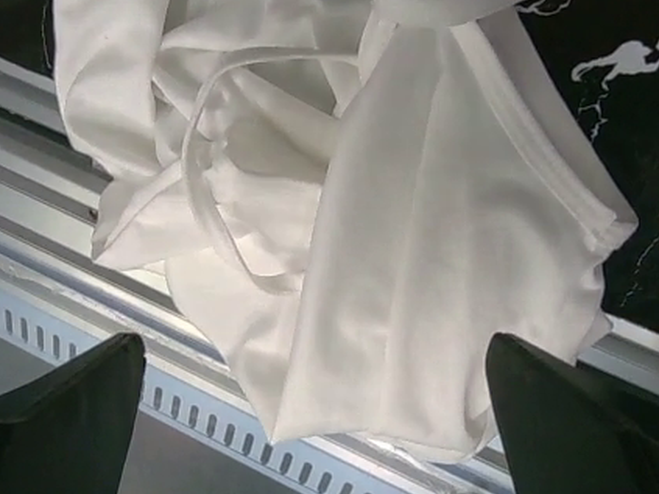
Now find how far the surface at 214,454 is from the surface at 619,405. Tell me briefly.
Approximately 27.2cm.
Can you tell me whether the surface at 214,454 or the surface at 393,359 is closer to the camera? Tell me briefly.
The nearer one is the surface at 393,359.
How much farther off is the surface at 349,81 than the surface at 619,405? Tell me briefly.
Approximately 9.4cm.
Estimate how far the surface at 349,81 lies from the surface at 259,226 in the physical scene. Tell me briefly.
About 5.9cm, straight-line.
